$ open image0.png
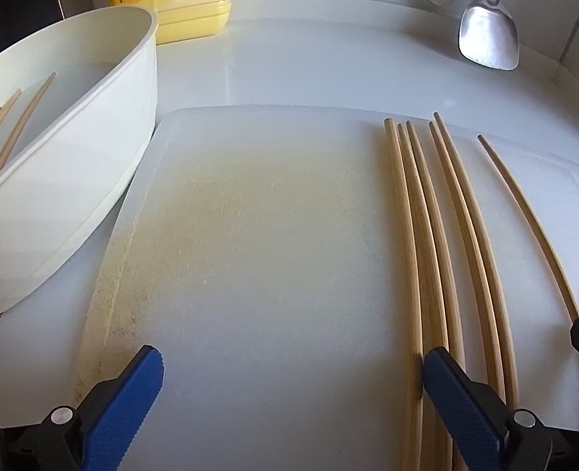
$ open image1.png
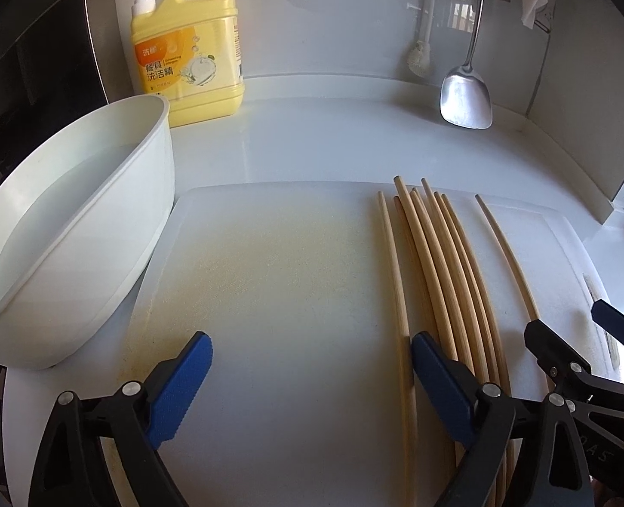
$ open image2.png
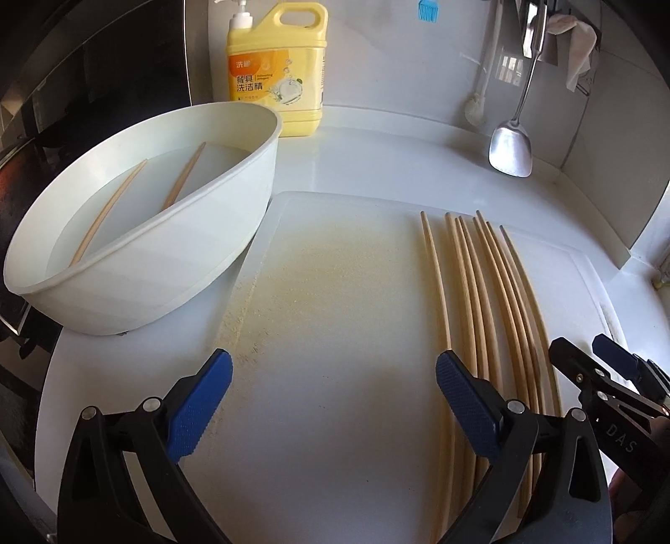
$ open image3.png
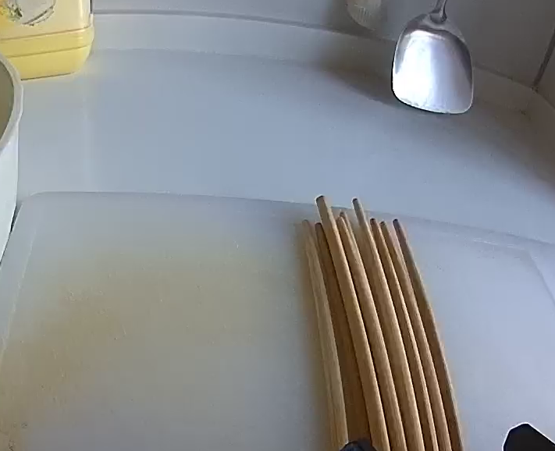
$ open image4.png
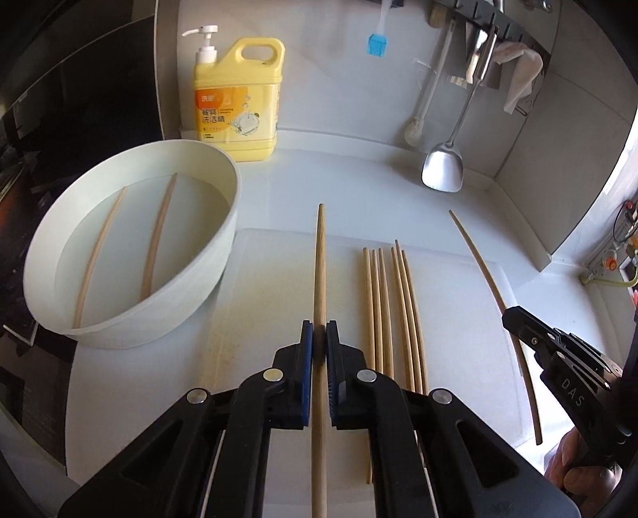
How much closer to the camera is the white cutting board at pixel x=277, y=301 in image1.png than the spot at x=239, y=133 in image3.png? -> 216mm
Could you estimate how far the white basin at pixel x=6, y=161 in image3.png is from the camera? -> 174mm
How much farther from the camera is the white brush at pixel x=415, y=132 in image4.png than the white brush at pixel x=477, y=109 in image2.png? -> 81mm
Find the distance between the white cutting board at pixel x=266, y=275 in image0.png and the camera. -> 136mm
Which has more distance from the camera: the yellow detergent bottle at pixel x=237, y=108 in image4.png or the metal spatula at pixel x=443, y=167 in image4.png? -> The metal spatula
